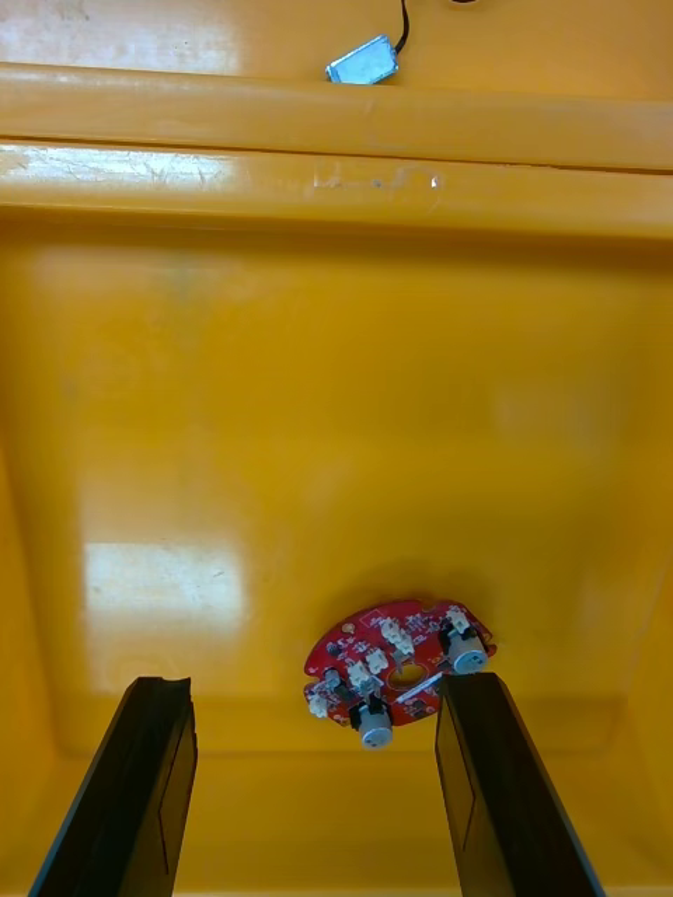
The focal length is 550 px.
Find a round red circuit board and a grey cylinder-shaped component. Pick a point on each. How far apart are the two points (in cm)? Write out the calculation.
Round red circuit board: at (347, 642), depth ~ 25.2 cm
Grey cylinder-shaped component: at (463, 655), depth ~ 24.3 cm
Gap in the image plane ~ 5.1 cm
Depth gap = 25.2 - 24.3 = 0.9 cm
Total distance = sqrt(gap in the image plane**2 + depth gap**2) = sqrt(5.1**2 + 0.9**2) = 5.2 cm
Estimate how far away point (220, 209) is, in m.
0.14
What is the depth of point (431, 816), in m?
0.27
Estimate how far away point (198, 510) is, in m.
0.24
